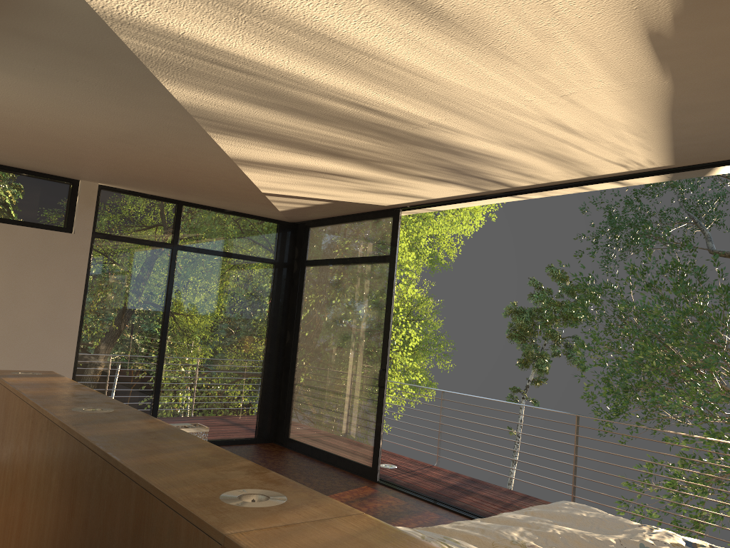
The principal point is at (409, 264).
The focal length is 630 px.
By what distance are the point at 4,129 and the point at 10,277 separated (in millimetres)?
2620

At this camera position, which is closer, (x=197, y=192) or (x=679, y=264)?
(x=197, y=192)

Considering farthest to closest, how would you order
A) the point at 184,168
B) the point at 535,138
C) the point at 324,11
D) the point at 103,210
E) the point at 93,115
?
the point at 103,210
the point at 184,168
the point at 535,138
the point at 93,115
the point at 324,11

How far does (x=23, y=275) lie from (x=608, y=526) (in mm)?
5071

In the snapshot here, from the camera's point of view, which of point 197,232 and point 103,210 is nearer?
point 103,210

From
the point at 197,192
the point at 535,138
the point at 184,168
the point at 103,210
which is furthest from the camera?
the point at 103,210

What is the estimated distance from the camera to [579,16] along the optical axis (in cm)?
142

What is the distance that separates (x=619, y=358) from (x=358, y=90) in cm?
897

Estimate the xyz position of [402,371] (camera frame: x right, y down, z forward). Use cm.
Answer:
(-20, 321, 1895)

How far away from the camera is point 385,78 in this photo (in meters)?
1.84

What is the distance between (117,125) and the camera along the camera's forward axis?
2609mm

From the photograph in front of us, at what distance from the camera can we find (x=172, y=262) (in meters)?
6.36

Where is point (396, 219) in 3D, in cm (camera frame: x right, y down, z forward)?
(-12, -42, 588)

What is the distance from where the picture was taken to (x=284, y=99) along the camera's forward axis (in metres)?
2.03

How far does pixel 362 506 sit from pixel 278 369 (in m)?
2.62

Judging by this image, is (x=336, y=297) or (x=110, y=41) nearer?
(x=110, y=41)

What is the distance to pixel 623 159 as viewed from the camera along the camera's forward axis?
3.48 m

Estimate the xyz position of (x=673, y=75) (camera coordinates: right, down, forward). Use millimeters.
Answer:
(801, -570, 1908)

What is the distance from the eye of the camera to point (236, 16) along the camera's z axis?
135 centimetres

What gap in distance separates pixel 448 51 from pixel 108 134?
195 cm

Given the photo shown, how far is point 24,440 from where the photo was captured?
7.89 ft

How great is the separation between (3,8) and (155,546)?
120 centimetres

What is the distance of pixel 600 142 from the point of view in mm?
2949
